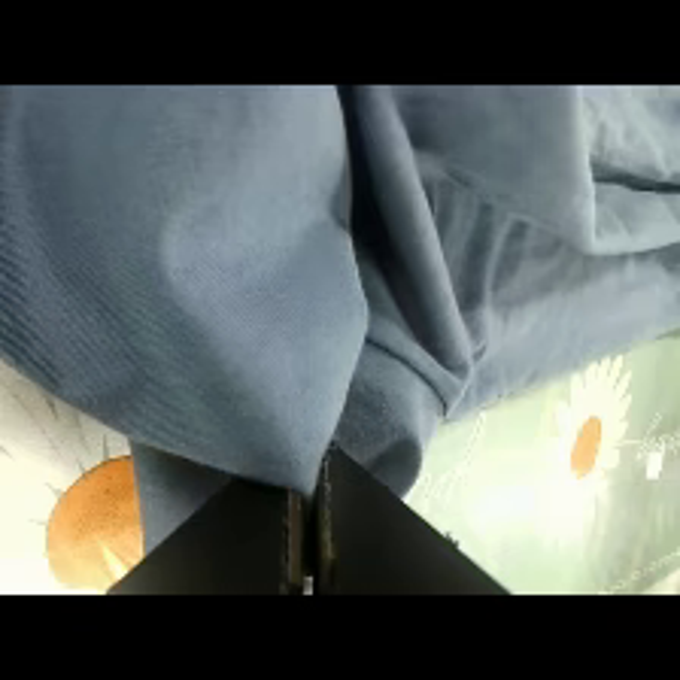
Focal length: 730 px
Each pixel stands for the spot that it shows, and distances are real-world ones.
Between point (62, 490) and point (642, 429), the distance is 42cm.
In this image, the depth of point (566, 496) is roughly 42cm.
In camera coordinates, point (642, 429) has a depth of 49cm.
